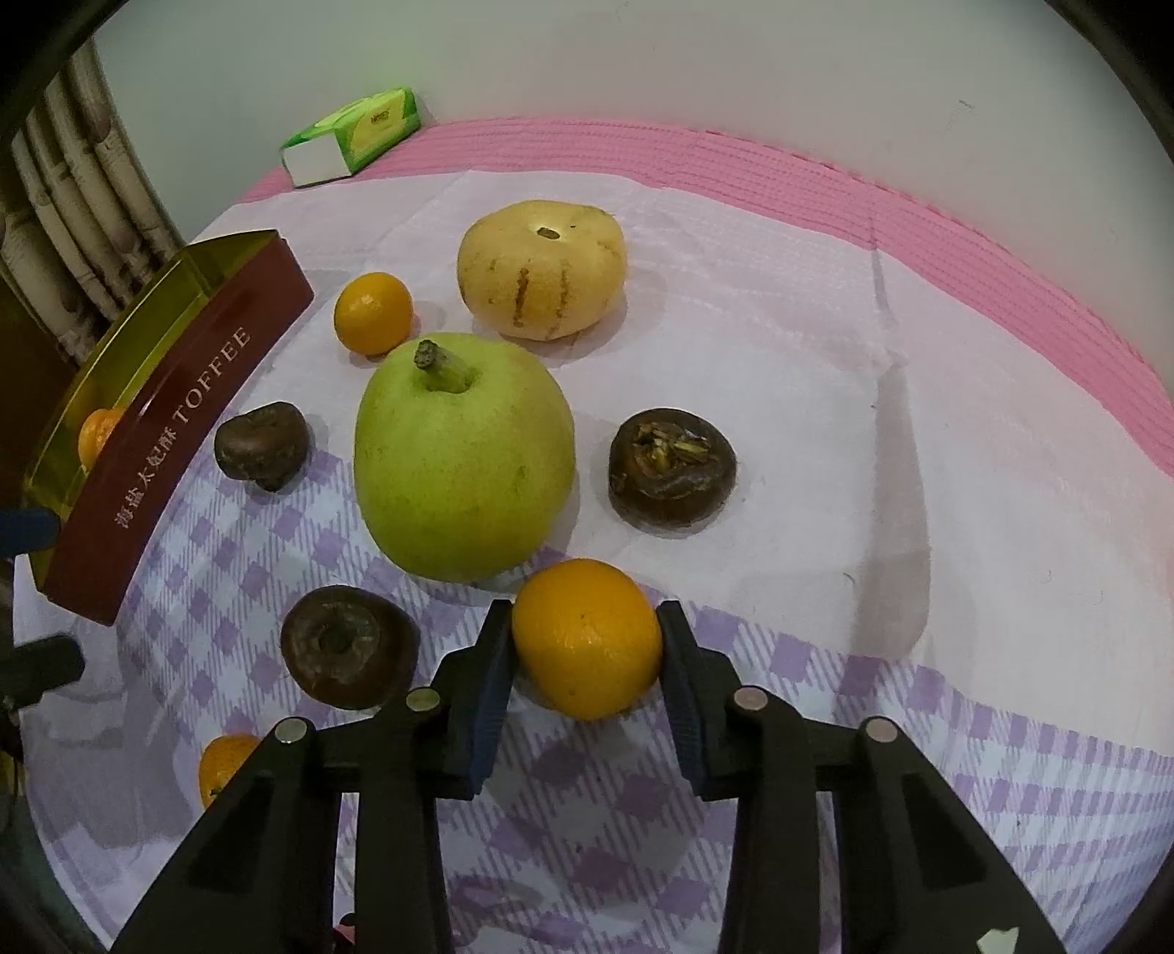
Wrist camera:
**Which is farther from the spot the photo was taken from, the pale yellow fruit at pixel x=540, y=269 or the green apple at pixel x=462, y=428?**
The pale yellow fruit, by depth.

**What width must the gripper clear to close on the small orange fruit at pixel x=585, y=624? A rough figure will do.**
3 cm, roughly.

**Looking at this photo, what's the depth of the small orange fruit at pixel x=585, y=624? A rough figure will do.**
Approximately 10 cm.

